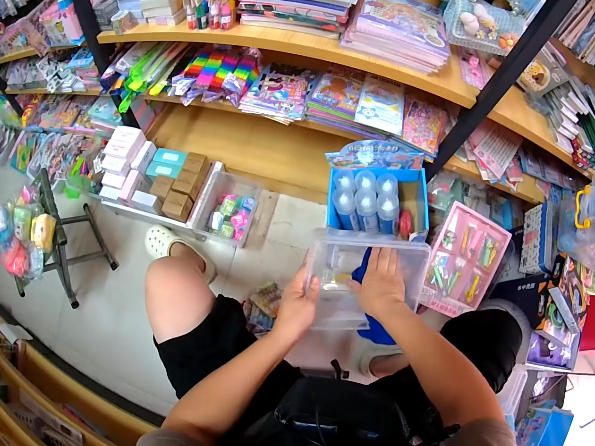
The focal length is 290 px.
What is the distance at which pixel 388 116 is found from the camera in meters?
0.580

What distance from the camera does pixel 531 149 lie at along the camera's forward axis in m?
0.678

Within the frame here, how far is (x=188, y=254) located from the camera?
0.797 meters

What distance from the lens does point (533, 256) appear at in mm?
592

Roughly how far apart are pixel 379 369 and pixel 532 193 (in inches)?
27.44

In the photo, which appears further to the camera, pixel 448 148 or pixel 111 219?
pixel 111 219

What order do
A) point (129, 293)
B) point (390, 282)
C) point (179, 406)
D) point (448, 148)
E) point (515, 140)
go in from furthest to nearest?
point (129, 293) > point (515, 140) > point (448, 148) > point (390, 282) > point (179, 406)

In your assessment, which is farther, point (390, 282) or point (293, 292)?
point (390, 282)

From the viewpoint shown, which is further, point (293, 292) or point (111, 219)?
point (111, 219)

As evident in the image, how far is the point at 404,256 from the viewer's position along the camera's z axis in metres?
0.781

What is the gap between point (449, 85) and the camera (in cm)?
45.5

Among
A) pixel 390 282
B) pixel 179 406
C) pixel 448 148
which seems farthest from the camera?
pixel 448 148

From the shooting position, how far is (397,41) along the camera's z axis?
0.410 metres

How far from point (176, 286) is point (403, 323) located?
340 millimetres

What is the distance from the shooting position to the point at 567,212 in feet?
1.752

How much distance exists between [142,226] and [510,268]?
4.005 ft

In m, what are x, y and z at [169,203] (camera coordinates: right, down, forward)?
(-0.364, -0.057, 0.767)

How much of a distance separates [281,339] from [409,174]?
51.4cm

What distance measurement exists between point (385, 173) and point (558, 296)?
0.528m

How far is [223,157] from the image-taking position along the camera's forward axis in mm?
933

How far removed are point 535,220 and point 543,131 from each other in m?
0.286

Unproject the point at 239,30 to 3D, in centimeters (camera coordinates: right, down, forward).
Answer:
(-12.5, -37.4, 46.9)

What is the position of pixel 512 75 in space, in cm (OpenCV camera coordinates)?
(36.4, -26.5, 35.4)
